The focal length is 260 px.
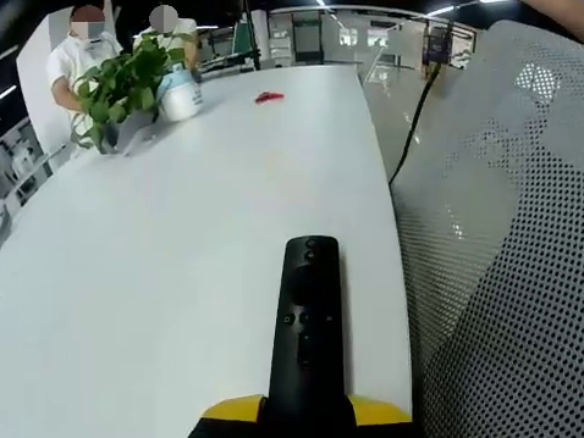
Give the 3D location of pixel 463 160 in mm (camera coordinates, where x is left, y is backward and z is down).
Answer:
(-120, -152, -48)

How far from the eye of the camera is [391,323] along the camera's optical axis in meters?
0.135

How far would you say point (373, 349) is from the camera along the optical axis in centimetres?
12.5

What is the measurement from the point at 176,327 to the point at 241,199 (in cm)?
14.1

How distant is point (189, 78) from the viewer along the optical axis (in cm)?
54.5

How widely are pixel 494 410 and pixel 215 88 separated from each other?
1.122 metres

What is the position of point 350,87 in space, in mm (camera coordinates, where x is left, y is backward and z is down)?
(-151, -637, -373)

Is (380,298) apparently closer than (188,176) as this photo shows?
Yes

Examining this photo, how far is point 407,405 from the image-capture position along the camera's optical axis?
0.096 meters

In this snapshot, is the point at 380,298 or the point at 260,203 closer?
the point at 380,298

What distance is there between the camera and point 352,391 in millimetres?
109

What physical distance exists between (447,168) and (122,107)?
62.8 centimetres

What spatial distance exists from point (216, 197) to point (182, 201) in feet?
0.140

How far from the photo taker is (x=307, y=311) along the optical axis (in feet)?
0.393

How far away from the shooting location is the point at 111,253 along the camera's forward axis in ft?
0.742

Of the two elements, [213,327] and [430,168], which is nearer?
[213,327]

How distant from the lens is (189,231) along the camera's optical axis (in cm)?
23.0

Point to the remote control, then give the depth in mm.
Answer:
(307, 347), 106 mm
